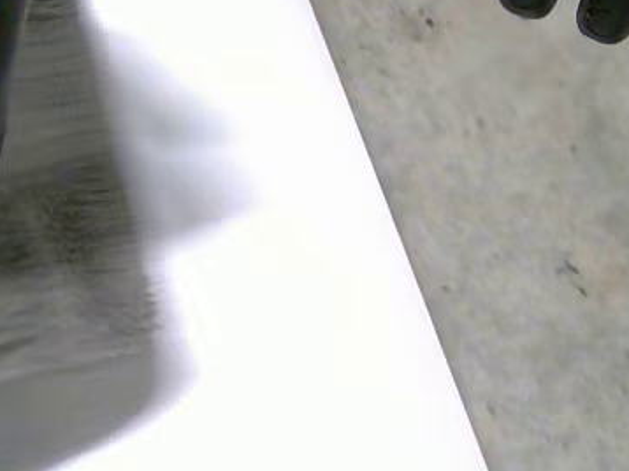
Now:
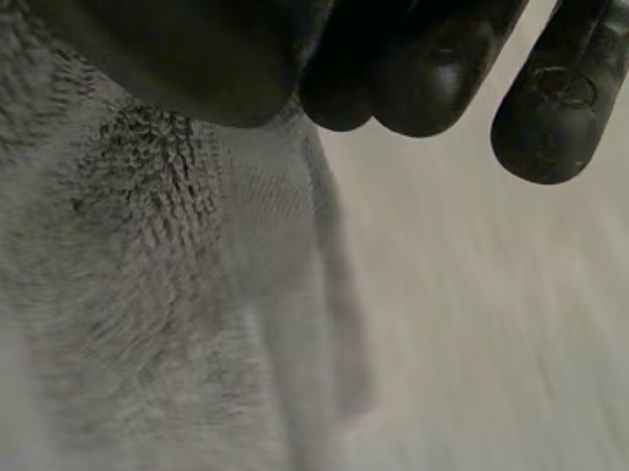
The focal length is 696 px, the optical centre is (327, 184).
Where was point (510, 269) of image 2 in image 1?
out of view
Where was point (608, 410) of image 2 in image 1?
out of view
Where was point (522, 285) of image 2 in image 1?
out of view
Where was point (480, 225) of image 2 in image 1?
out of view
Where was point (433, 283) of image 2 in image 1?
out of view
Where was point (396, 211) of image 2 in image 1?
out of view
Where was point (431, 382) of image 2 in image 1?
out of view
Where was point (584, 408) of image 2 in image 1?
out of view
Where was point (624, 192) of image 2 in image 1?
out of view
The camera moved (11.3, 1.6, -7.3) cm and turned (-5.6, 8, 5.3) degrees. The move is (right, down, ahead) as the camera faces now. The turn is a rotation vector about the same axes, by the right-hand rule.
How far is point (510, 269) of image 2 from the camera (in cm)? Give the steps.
In image 1: out of view, so can't triangulate
Depth by eye ≈ 57.2 cm
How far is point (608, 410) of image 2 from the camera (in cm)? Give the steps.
In image 1: out of view, so can't triangulate
Depth by eye ≈ 58.4 cm
